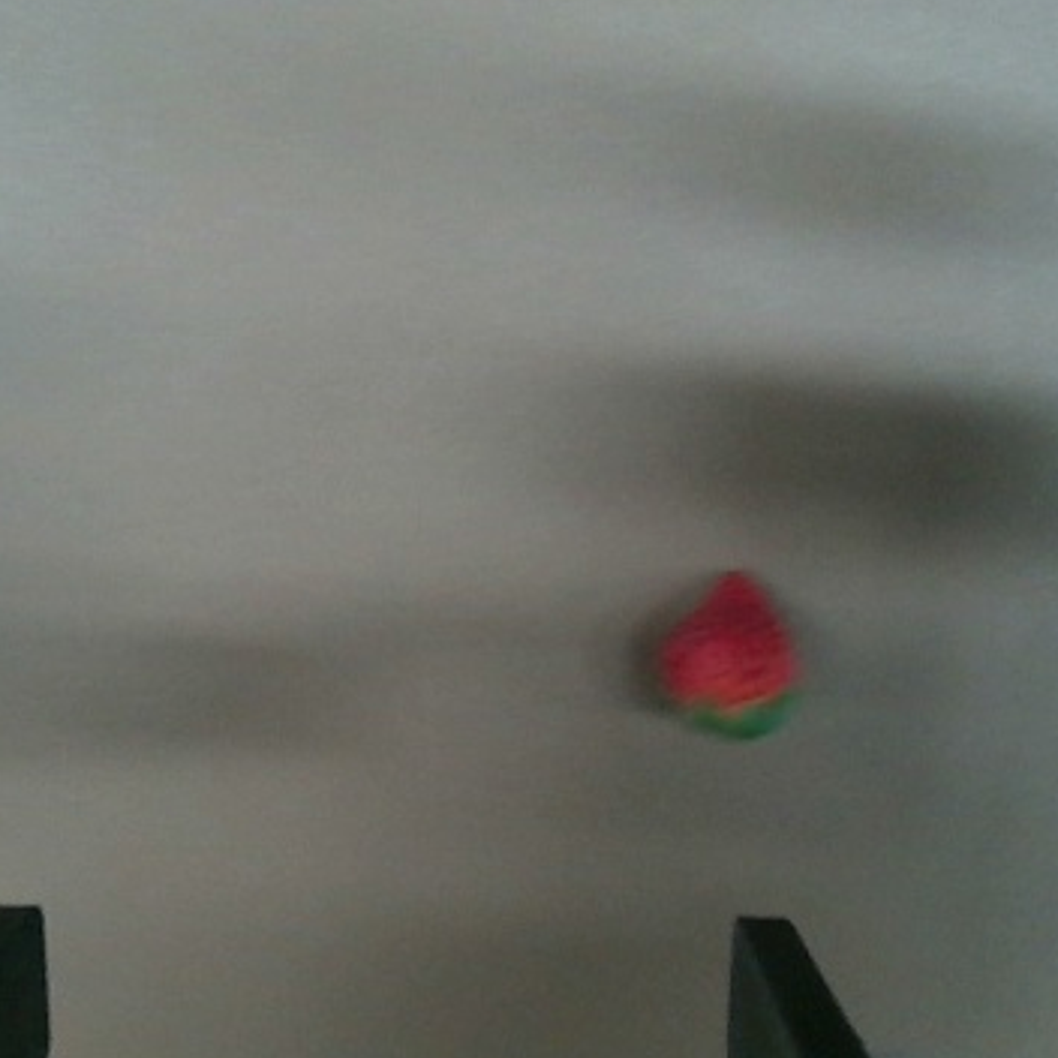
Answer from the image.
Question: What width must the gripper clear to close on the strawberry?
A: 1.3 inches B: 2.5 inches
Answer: A

